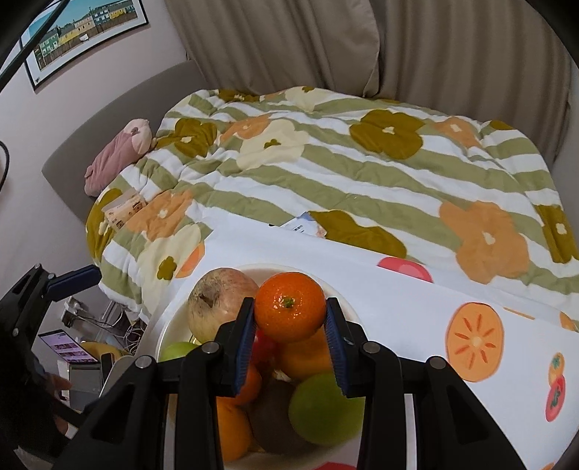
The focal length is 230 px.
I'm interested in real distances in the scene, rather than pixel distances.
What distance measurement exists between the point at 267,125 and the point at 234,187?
317 mm

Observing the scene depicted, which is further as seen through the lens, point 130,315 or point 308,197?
point 130,315

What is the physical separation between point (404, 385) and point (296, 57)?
4.040ft

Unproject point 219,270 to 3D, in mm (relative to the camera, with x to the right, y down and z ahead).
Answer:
(-58, 29, 181)

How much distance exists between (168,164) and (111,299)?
53.1cm

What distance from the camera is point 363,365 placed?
0.228 feet

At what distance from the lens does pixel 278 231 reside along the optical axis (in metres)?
0.296

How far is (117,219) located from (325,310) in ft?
2.531

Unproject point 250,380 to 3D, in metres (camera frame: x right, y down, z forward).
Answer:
(-0.027, 0.099, 0.130)

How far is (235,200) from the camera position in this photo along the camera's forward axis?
0.629m

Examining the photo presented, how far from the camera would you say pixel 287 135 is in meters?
0.743

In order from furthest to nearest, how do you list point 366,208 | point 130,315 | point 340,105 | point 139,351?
point 130,315, point 340,105, point 366,208, point 139,351

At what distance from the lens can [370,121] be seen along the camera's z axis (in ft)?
2.333

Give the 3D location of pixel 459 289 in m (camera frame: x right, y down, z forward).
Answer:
(0.188, 0.057, 0.192)

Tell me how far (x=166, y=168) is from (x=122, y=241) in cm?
32.0

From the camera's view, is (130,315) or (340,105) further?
(130,315)

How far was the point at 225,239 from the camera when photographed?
0.292 meters

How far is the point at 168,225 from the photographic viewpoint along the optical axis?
617 mm

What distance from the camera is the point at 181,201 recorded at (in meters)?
0.680

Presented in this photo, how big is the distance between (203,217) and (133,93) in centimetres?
89.3

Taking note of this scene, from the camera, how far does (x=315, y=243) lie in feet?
0.896

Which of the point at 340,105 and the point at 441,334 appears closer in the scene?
the point at 441,334

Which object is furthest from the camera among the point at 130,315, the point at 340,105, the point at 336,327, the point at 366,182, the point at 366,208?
the point at 130,315
